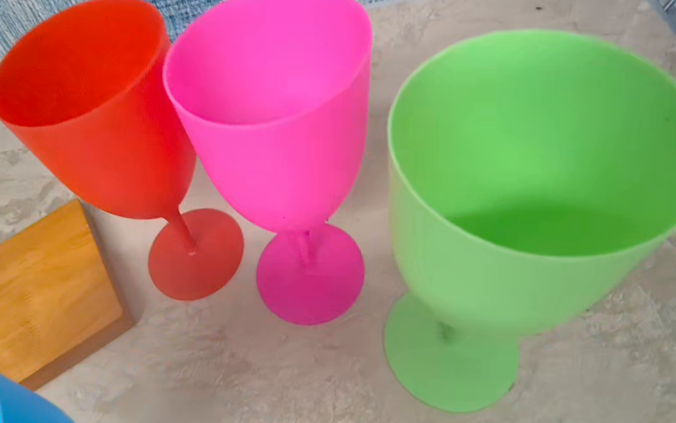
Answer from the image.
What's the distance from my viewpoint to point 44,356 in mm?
260
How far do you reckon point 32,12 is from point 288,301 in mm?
445
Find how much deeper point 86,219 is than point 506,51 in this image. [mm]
149
